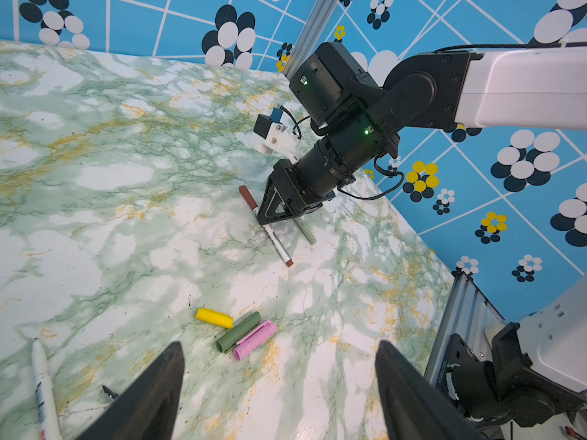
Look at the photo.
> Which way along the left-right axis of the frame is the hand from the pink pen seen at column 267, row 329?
Right
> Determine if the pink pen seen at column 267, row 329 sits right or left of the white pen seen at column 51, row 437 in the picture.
Right
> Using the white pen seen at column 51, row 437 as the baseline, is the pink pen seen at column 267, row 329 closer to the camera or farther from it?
Farther
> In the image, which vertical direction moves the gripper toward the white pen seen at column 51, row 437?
Down
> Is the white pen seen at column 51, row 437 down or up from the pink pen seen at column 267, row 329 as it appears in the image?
Down
